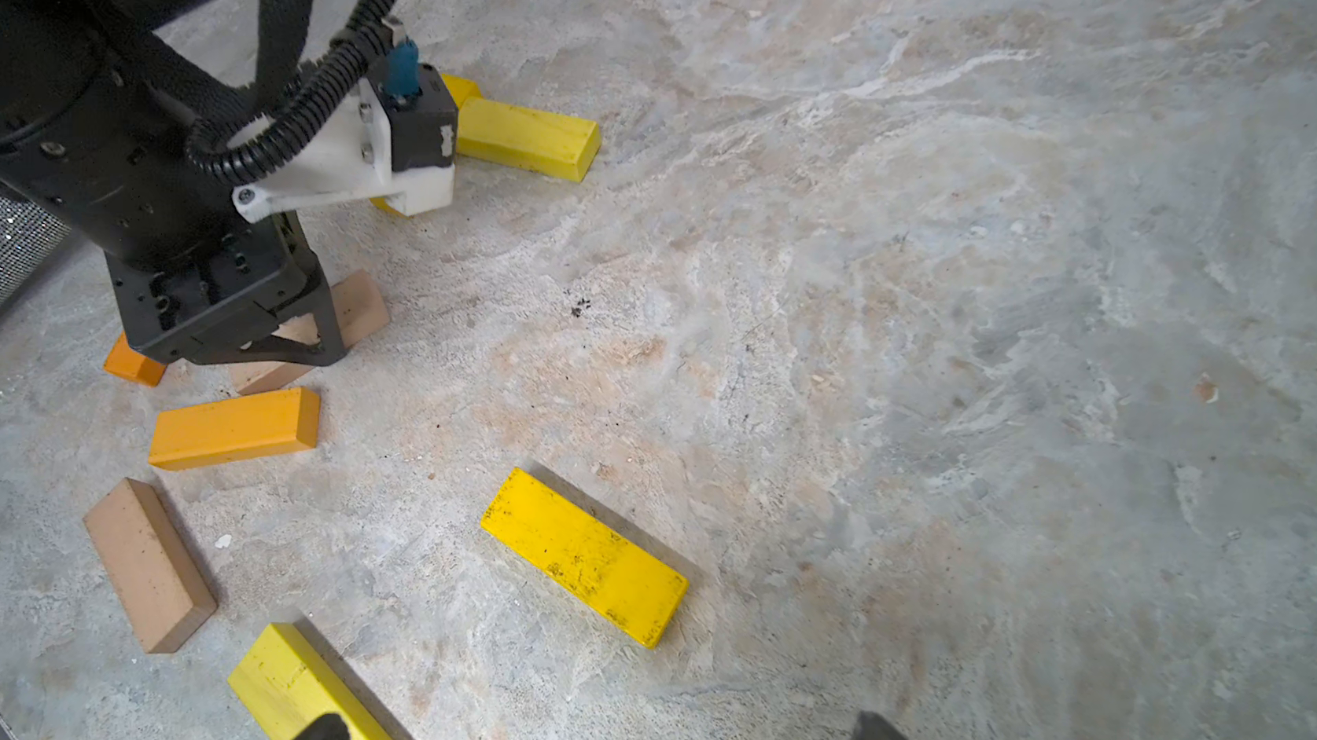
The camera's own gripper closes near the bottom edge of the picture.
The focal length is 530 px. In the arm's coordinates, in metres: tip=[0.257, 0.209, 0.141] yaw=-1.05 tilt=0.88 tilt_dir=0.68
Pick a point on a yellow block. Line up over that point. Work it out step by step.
Yellow block: at (610, 575)
Where the gripper would land: (656, 704)
Gap right in the image: about -0.016 m
Gap up in the image: about 0.046 m
Image right, in the arm's axes = (cos(yaw), sin(yaw)) = (cos(-1.05), sin(-1.05)) = (0.498, -0.867)
Image up, in the arm's axes = (-sin(yaw), cos(yaw)) = (0.867, 0.498)
Move = gap right * image right + gap up * image up = -0.016 * (0.498, -0.867) + 0.046 * (0.867, 0.498) = (0.032, 0.037) m
Goal = tip + move = (0.257, 0.209) + (0.032, 0.037) = (0.289, 0.246) m
Length of the move = sqrt(0.032^2 + 0.037^2) = 0.049 m
Lined up before moving (within 0.02 m)? 0.049 >= 0.02, so no
